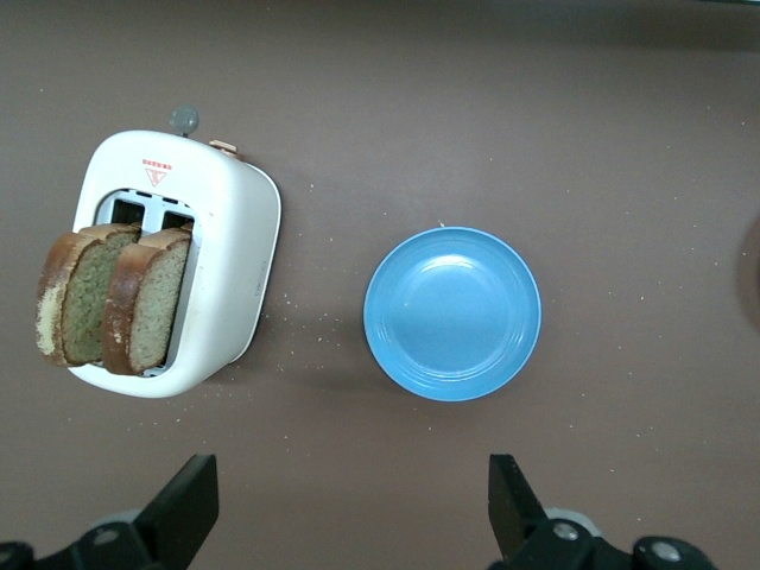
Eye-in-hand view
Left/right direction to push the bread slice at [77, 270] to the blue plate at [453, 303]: right.
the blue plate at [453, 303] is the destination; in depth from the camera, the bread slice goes farther
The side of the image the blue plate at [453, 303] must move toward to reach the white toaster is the left.
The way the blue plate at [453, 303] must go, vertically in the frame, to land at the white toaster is up.
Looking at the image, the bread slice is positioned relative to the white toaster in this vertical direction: down.
